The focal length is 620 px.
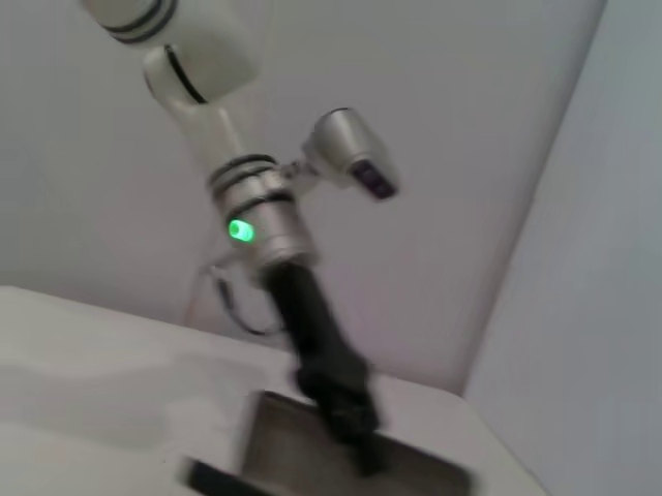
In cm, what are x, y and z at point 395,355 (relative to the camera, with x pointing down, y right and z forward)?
(13.6, 7.4, 80.5)

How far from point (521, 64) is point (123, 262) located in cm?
51.1

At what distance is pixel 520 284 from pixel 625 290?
17.0 cm

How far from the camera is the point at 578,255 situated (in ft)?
2.208

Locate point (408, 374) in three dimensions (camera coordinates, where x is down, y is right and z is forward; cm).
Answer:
(16.2, 9.1, 81.6)

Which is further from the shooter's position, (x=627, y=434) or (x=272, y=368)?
(x=272, y=368)

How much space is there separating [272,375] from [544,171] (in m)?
0.408

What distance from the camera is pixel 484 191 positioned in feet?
2.515

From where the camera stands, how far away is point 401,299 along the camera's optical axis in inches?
30.93

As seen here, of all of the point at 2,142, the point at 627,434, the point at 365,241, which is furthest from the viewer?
the point at 365,241

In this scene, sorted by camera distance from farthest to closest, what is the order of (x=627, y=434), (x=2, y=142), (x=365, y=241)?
(x=365, y=241) → (x=2, y=142) → (x=627, y=434)

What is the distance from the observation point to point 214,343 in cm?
71.5

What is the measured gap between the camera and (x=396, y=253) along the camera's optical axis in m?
0.767

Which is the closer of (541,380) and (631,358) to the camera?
(631,358)

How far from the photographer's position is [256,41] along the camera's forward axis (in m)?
0.666

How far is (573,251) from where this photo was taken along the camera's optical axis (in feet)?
2.237

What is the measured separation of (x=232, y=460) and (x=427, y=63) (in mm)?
468

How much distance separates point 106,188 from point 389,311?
1.190 feet

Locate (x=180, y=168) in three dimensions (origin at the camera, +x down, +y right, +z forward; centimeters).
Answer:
(-9.0, -17.4, 69.2)

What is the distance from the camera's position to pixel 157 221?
0.705 meters

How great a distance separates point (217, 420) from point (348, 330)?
257 mm

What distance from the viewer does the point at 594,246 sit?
653 millimetres
